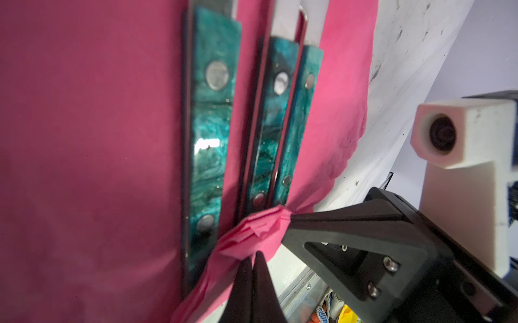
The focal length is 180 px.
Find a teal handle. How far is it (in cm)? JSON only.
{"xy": [216, 31], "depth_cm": 4.1}
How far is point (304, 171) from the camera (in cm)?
12.0
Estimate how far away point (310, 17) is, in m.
0.067
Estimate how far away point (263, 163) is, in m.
0.073
